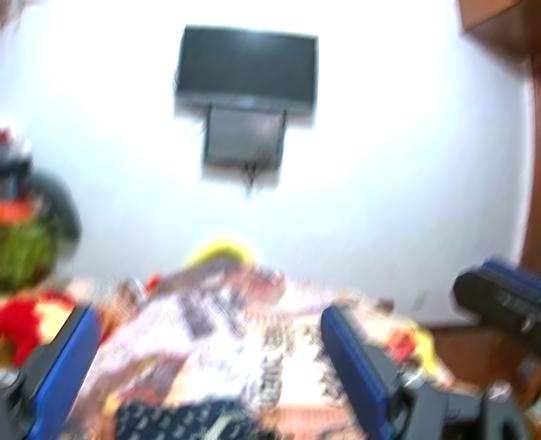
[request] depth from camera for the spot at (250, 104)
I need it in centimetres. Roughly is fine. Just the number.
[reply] 164
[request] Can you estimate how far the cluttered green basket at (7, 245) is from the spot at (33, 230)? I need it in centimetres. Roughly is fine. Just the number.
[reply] 18
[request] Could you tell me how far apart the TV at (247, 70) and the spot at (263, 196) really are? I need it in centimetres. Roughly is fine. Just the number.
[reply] 67
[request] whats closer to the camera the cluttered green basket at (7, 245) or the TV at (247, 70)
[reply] cluttered green basket
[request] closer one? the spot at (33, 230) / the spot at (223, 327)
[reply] spot at (223, 327)
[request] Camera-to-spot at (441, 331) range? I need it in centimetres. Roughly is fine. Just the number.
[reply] 206
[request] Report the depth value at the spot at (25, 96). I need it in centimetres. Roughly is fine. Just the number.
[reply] 153
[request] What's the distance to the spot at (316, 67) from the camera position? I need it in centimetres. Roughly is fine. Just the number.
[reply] 165
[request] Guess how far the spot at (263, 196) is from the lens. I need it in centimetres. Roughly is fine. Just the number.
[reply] 179
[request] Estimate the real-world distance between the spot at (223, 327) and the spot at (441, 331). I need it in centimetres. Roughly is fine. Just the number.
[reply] 190
